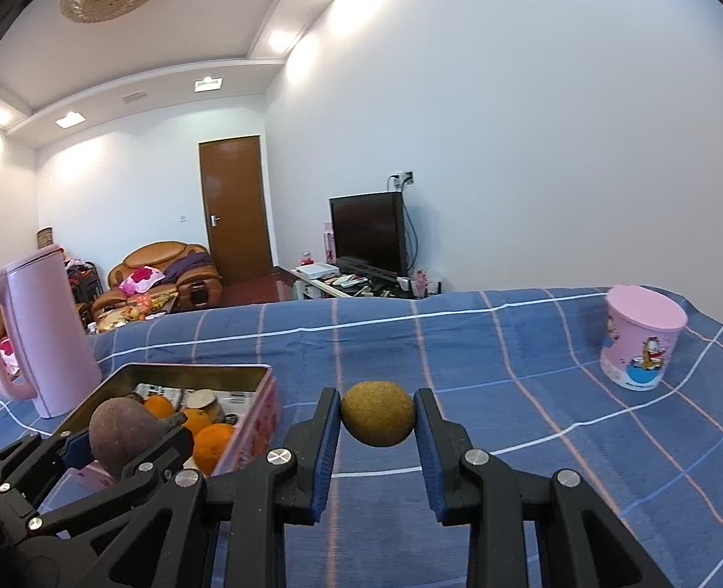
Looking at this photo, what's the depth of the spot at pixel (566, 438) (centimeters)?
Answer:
18.6
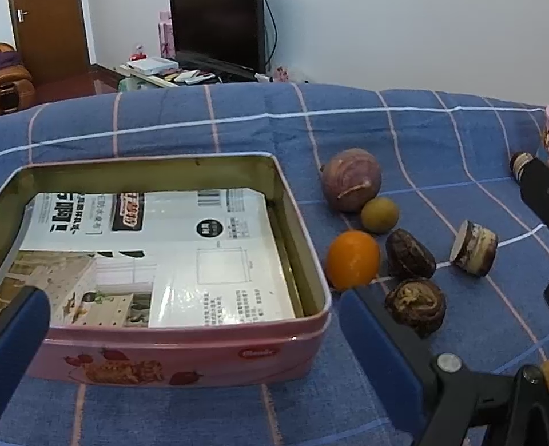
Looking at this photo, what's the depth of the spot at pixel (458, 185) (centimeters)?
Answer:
32.5
